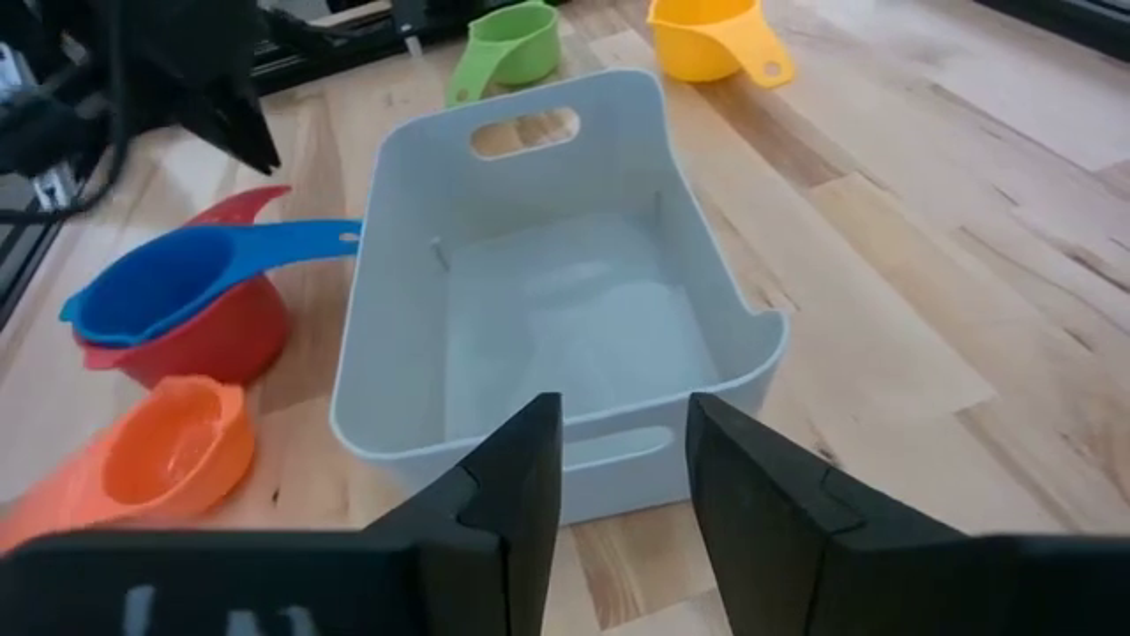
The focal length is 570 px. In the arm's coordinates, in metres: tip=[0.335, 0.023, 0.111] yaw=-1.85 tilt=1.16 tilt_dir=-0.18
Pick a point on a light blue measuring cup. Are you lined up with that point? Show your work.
Light blue measuring cup: pixel (166, 280)
Spot straight below the gripper: (685, 622)
Gap right in the image ≈ -0.242 m
Gap up in the image ≈ 0.157 m
Image right, in the arm's axes = (cos(yaw), sin(yaw)) = (cos(-1.85), sin(-1.85)) = (-0.276, -0.961)
Image up, in the arm's axes = (-sin(yaw), cos(yaw)) = (0.961, -0.276)
Move = gap right * image right + gap up * image up = -0.242 * (-0.276, -0.961) + 0.157 * (0.961, -0.276) = (0.218, 0.189) m
New position = tip + move = (0.335, 0.023) + (0.218, 0.189) = (0.553, 0.212) m
Distance to move = sqrt(0.218^2 + 0.189^2) = 0.289 m
Lined up (within 0.02 m)? 0.289 >= 0.02, so no
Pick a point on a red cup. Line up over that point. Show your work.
Red cup: pixel (225, 345)
Spot straight below the gripper: (685, 622)
Gap right in the image ≈ -0.202 m
Gap up in the image ≈ 0.122 m
Image right, in the arm's axes = (cos(yaw), sin(yaw)) = (cos(-1.85), sin(-1.85)) = (-0.276, -0.961)
Image up, in the arm's axes = (-sin(yaw), cos(yaw)) = (0.961, -0.276)
Move = gap right * image right + gap up * image up = -0.202 * (-0.276, -0.961) + 0.122 * (0.961, -0.276) = (0.173, 0.160) m
New position = tip + move = (0.335, 0.023) + (0.173, 0.160) = (0.508, 0.183) m
Distance to move = sqrt(0.173^2 + 0.160^2) = 0.236 m
Lined up before moving (within 0.02 m)? 0.236 >= 0.02, so no
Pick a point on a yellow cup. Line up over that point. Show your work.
Yellow cup: pixel (715, 37)
Spot straight below the gripper: (685, 622)
Gap right in the image ≈ 0.067 m
Gap up in the image ≈ 0.335 m
Image right, in the arm's axes = (cos(yaw), sin(yaw)) = (cos(-1.85), sin(-1.85)) = (-0.276, -0.961)
Image up, in the arm's axes = (-sin(yaw), cos(yaw)) = (0.961, -0.276)
Move = gap right * image right + gap up * image up = 0.067 * (-0.276, -0.961) + 0.335 * (0.961, -0.276) = (0.303, -0.157) m
New position = tip + move = (0.335, 0.023) + (0.303, -0.157) = (0.638, -0.134) m
Distance to move = sqrt(0.303^2 + (-0.157)^2) = 0.341 m
Lined up before moving (within 0.02 m)? 0.341 >= 0.02, so no
